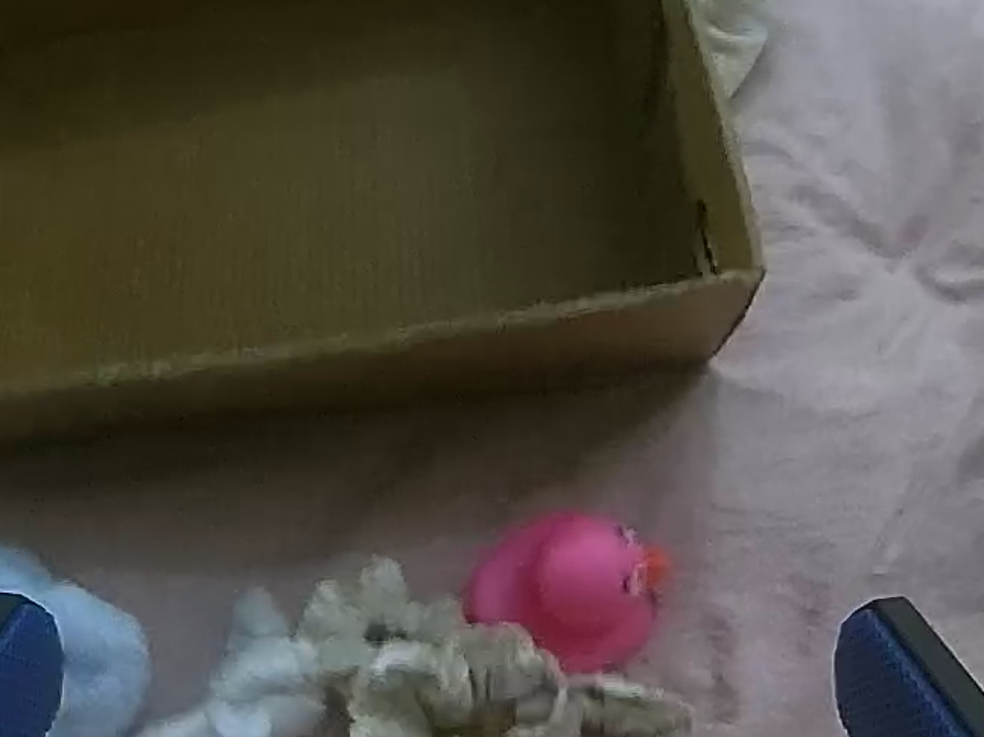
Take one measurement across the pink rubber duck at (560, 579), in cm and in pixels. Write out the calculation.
Physical size ≈ 4.6 cm
Edges: (497, 546), (652, 627)
Size in pixels = √((652 - 497)² + (627 - 546)²) = 175 px
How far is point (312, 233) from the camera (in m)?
0.330
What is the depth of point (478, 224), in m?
0.321
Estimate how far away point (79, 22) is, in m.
0.354
